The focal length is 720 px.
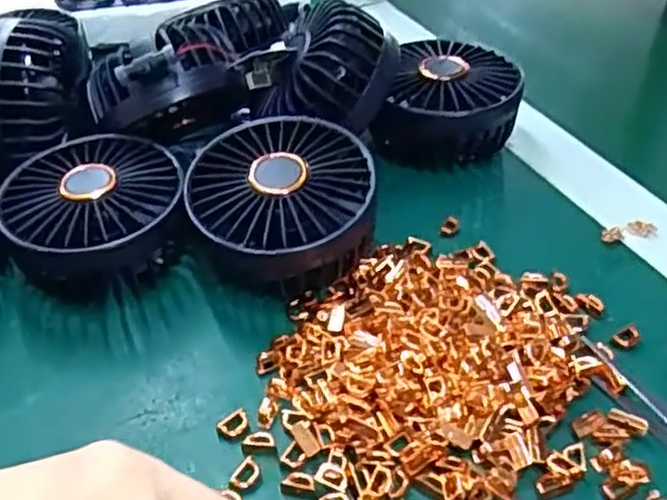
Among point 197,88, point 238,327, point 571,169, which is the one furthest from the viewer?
point 571,169

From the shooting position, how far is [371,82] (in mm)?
374

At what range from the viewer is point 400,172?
1.356ft

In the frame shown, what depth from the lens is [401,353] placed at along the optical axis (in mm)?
295

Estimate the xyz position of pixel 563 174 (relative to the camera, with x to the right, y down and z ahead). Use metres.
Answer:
(0.129, -0.042, 0.413)

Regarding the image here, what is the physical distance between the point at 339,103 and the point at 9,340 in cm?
19.6

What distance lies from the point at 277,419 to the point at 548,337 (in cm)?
12.0

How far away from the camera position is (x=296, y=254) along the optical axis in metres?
0.304

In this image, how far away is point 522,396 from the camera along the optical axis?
0.282 metres

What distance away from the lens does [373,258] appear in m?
0.346

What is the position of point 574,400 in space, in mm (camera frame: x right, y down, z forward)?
(94, 59, 288)

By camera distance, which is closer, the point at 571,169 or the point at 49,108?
the point at 49,108

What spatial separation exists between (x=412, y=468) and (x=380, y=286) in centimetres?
9.3

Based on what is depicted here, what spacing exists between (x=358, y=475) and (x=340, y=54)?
0.703 ft

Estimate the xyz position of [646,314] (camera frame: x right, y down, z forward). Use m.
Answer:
(0.140, 0.029, 0.330)

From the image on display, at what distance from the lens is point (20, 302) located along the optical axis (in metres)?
0.336

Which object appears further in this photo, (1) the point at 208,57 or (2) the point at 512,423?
(1) the point at 208,57

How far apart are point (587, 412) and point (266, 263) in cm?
14.1

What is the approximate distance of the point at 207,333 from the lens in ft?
1.063

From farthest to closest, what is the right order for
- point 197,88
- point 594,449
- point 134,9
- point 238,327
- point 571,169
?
1. point 134,9
2. point 571,169
3. point 197,88
4. point 238,327
5. point 594,449

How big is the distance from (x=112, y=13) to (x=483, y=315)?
37.7 cm

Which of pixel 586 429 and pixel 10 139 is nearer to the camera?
pixel 586 429

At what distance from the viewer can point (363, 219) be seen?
1.025ft
